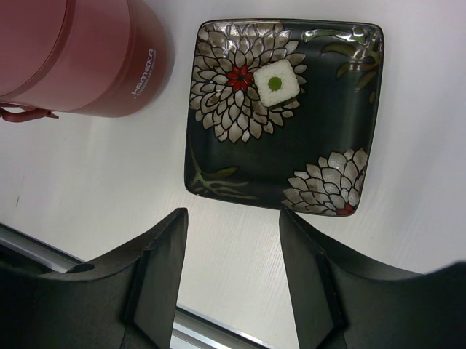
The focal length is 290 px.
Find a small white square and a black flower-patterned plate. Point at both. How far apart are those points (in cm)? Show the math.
Small white square: at (280, 70), depth ~ 28.4 cm
Black flower-patterned plate: at (295, 154), depth ~ 31.1 cm
Difference in the image plane ~ 8.4 cm
Depth difference = 31.1 - 28.4 = 2.7 cm
Total distance = sqrt(difference in the image plane**2 + depth difference**2) = sqrt(8.4**2 + 2.7**2) = 8.8 cm
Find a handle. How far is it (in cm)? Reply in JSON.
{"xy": [30, 114], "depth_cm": 25.3}
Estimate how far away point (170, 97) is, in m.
0.34
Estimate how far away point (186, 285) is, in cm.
36.4
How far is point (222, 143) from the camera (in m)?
0.33
